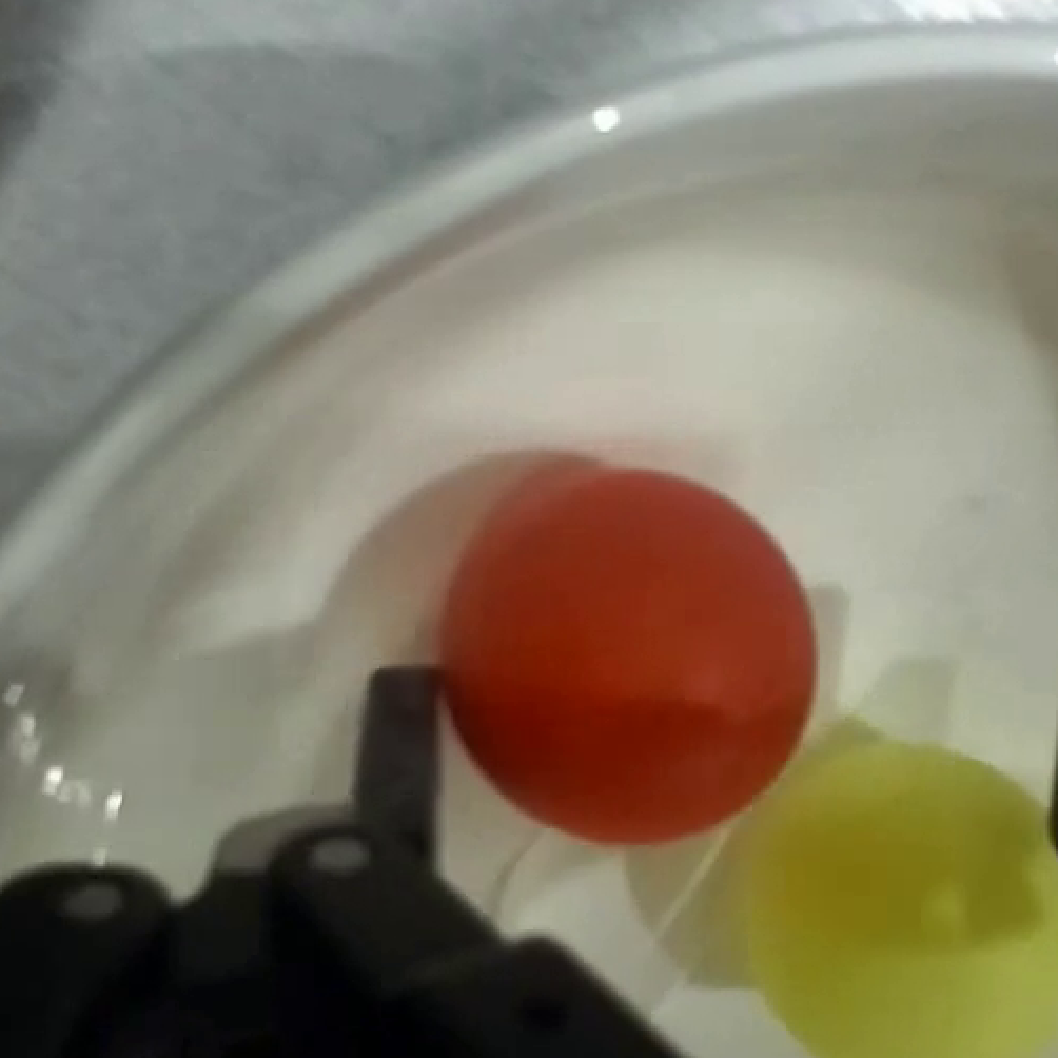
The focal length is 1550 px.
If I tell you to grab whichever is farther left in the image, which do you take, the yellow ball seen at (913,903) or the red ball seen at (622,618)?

the red ball

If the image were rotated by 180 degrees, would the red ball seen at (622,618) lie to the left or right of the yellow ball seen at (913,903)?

right

